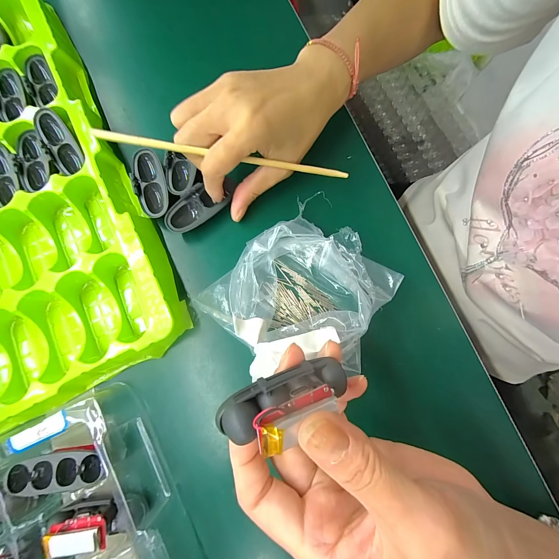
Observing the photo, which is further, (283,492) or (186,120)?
(186,120)

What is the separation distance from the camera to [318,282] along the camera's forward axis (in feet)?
0.745

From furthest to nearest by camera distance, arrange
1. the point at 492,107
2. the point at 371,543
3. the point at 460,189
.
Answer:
the point at 492,107 → the point at 460,189 → the point at 371,543

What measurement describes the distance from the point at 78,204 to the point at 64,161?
1.71 inches

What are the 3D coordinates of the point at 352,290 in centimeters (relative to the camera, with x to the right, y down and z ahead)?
(5.7, 0.9, 21.1)

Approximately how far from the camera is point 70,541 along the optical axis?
170 mm

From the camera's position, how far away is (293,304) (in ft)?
0.754

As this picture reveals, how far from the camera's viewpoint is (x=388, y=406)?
212 millimetres

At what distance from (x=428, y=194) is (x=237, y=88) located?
0.964 ft

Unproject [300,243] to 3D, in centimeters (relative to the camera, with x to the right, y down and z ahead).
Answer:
(1.7, -3.0, 22.6)

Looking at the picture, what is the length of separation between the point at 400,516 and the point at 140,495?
191 mm

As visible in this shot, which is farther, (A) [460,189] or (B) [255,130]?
(A) [460,189]

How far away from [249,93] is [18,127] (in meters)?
0.216

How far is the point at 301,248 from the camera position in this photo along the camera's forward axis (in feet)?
0.742

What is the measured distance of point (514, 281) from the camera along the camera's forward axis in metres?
0.246

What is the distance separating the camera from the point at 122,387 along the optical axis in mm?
210

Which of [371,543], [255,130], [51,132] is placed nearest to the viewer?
[371,543]

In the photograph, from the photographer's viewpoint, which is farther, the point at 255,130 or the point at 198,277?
the point at 198,277

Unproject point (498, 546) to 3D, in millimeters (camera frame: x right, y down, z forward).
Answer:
(87, 106, 107)

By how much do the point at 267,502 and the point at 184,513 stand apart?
0.399ft

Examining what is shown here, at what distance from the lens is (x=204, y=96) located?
19.4 cm

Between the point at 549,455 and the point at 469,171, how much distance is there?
888 mm

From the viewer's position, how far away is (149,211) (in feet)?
0.757
